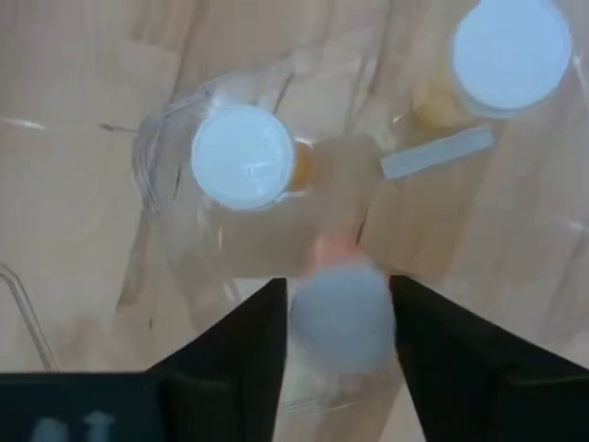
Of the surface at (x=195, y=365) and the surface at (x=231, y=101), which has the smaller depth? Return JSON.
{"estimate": "surface at (x=195, y=365)"}

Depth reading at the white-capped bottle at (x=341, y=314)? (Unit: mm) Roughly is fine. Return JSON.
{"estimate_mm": 94}

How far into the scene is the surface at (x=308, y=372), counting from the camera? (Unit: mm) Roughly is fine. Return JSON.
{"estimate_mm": 174}

